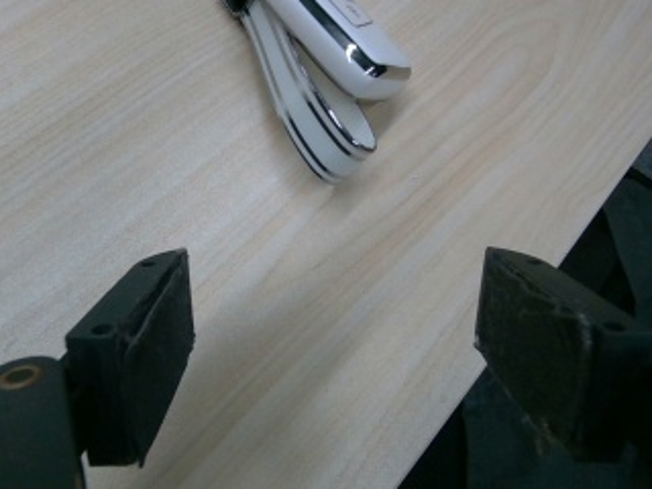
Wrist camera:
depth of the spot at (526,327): 3.2 in
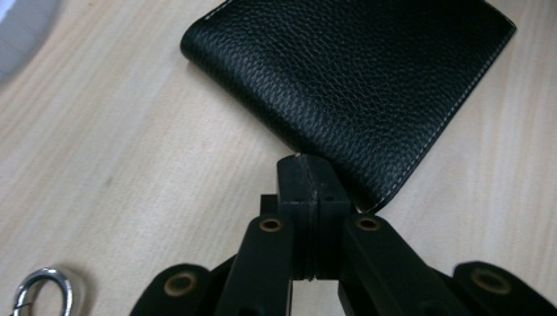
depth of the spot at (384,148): 4.4 in
